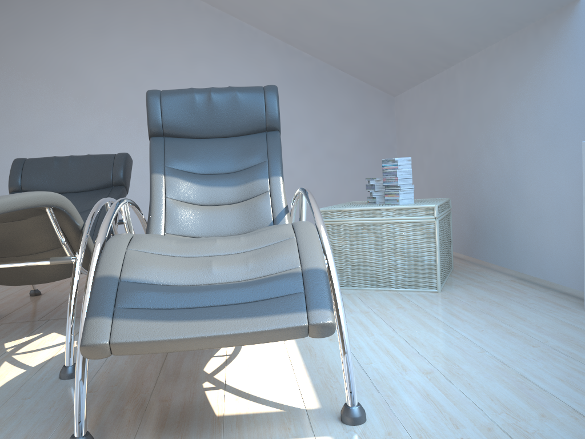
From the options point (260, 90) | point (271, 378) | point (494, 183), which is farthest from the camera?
point (494, 183)

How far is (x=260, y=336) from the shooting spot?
49.2 inches

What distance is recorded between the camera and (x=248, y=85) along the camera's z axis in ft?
16.9

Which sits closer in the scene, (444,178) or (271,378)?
(271,378)

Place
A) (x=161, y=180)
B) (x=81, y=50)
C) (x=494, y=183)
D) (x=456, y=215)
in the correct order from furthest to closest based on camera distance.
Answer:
(x=81, y=50), (x=456, y=215), (x=494, y=183), (x=161, y=180)

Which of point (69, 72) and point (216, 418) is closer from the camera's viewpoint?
point (216, 418)

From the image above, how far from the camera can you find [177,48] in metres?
5.04

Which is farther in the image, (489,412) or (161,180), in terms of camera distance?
(161,180)

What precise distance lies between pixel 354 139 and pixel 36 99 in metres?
3.18

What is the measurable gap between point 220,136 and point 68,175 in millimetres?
1163

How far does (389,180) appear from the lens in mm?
3181

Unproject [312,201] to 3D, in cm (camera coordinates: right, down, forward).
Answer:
(8, -7, 194)

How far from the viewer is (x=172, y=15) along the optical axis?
5.02 metres

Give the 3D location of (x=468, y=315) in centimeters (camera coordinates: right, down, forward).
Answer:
(85, 46, 244)

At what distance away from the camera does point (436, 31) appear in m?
3.48

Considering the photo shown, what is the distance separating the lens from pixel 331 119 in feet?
17.3

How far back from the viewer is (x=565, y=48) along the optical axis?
8.57 feet

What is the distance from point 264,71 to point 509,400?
428 centimetres

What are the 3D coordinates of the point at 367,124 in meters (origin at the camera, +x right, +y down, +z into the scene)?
(0.78, -0.99, 5.32)

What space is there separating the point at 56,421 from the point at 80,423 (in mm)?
254

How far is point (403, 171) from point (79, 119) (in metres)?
3.41

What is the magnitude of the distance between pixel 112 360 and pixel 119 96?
3565mm

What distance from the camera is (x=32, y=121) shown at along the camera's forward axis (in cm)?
494
